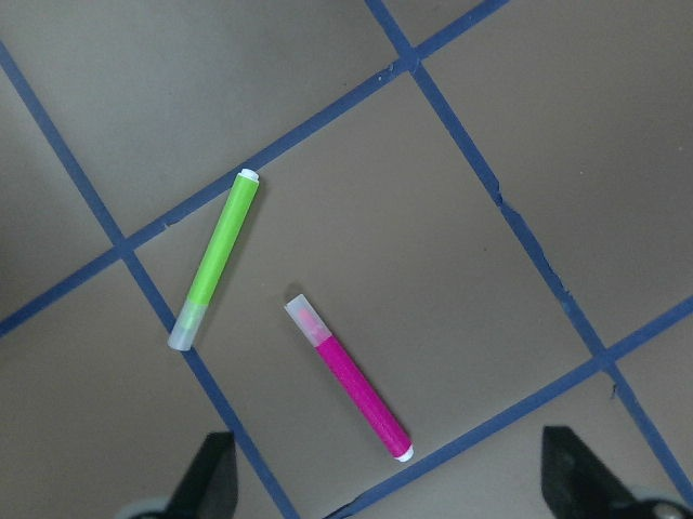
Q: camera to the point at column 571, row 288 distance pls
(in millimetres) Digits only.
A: 335
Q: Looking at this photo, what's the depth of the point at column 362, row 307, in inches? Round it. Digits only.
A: 14
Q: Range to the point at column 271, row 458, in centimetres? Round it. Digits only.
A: 35
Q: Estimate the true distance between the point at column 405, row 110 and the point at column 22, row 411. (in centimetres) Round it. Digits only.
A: 35
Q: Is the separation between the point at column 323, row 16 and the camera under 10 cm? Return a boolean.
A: False
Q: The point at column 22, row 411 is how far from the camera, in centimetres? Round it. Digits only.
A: 37
